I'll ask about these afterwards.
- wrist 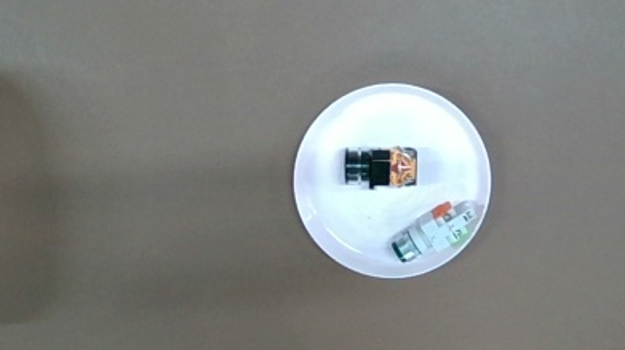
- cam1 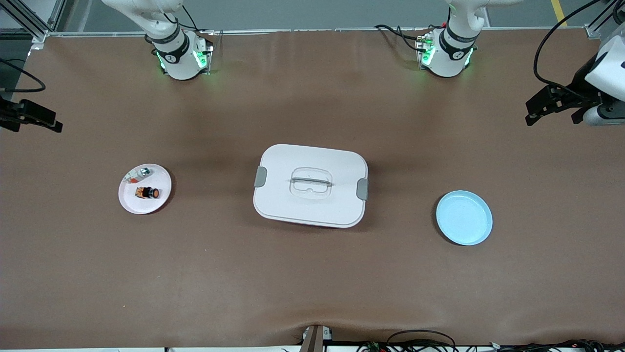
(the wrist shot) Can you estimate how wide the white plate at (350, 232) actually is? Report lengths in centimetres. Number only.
18.8
